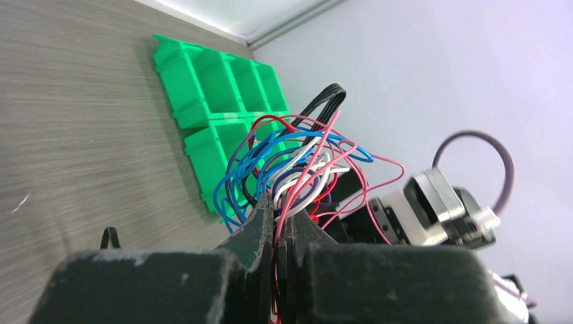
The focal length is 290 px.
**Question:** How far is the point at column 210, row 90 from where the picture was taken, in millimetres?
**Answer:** 616 millimetres

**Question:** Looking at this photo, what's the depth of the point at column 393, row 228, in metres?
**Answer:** 0.271 metres

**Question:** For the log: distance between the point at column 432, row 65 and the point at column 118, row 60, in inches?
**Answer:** 28.7 inches

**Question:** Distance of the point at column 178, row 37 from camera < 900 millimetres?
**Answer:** yes

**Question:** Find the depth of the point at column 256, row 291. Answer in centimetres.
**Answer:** 4.9 centimetres

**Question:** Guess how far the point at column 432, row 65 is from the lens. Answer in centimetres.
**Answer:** 76.6 centimetres

